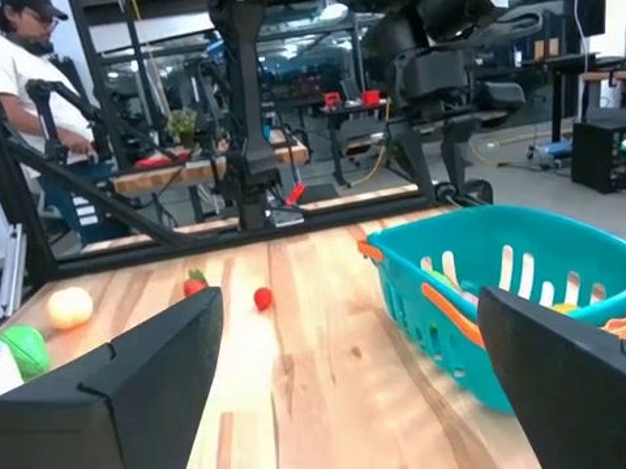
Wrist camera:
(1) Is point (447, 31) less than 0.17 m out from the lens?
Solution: no
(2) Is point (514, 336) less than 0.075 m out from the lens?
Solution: no
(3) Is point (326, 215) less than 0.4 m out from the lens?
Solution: no
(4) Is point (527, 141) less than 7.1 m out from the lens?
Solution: yes
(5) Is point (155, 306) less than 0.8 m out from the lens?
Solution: yes
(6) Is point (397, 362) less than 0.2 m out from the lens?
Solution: no
